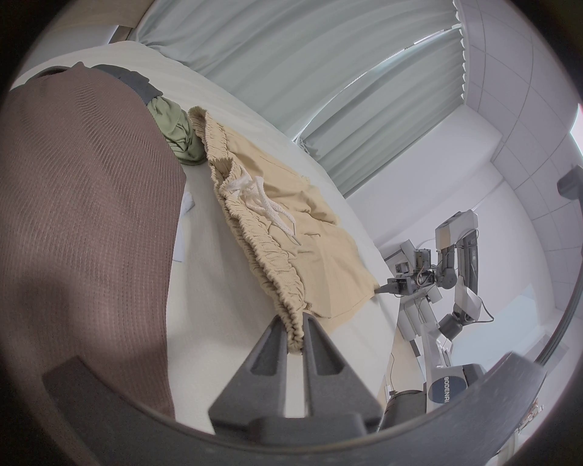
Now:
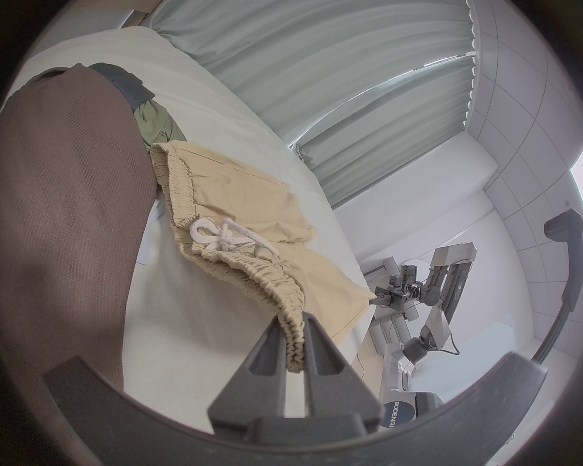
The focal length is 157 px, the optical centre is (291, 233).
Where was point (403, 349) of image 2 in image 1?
[439, 327]
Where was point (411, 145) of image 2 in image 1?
[414, 124]
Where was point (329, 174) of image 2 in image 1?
[335, 163]
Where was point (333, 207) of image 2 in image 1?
[345, 196]
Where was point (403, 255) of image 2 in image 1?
[418, 238]
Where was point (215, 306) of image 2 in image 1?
[265, 300]
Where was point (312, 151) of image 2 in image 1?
[316, 143]
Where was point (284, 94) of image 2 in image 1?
[281, 88]
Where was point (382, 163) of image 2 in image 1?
[387, 146]
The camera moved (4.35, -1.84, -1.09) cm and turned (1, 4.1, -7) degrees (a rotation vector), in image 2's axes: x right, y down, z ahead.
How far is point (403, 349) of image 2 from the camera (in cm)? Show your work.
Match in image 1: (439, 327)
Lens distortion: too large to triangulate
Depth by eye ≈ 38.9 cm
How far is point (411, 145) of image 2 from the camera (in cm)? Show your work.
Match in image 1: (414, 124)
Lens distortion: too large to triangulate
Depth by eye ≈ 153.5 cm
